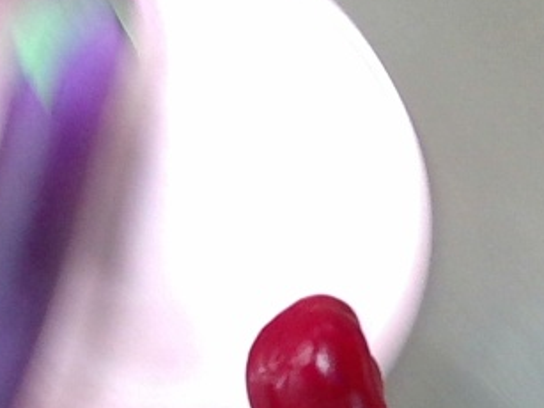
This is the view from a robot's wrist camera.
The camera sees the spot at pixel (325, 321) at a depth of 12.7 cm.
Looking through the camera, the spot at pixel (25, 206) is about 26.6 cm away.
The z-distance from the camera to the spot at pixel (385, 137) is 25.9 cm.
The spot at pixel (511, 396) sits 27.9 cm from the camera.
